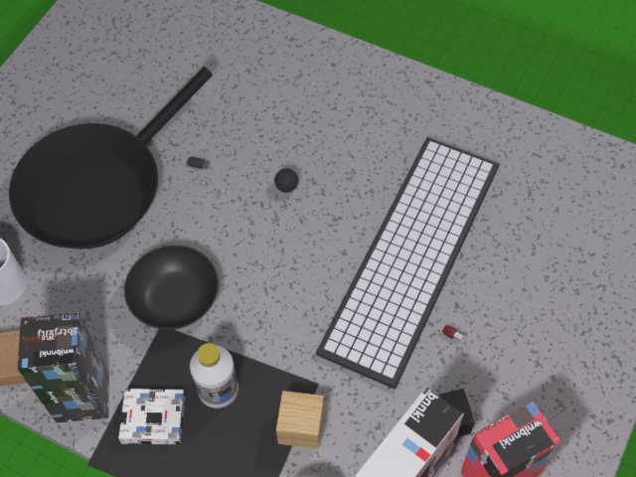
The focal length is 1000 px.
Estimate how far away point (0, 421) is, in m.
2.142
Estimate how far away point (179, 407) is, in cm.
143.4
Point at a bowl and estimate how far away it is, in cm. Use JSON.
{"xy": [171, 287], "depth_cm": 155.4}
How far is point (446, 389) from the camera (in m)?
1.470
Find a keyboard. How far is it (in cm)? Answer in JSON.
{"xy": [407, 263], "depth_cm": 155.6}
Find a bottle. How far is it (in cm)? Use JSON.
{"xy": [214, 376], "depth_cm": 137.4}
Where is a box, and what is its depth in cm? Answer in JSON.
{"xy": [152, 416], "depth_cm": 142.8}
